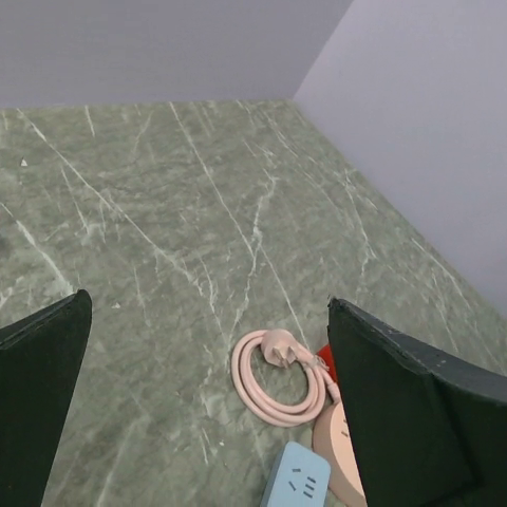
Operator: Ignoring left-right and up-down, how far ahead of the fingers along the tool axis is the round pink power strip near x=333, y=444? I need it in inches. A rough figure will do.
Robot: 1
Operator: How far do the arm's fingertips sit from the plug near x=300, y=475? I need it in inches. A rough figure will do.
Robot: 10
Operator: How far left or right of the fingertips is the round pink power strip near x=333, y=444? I need it in inches. A rough figure will do. Use signs: + is left.
Robot: -4
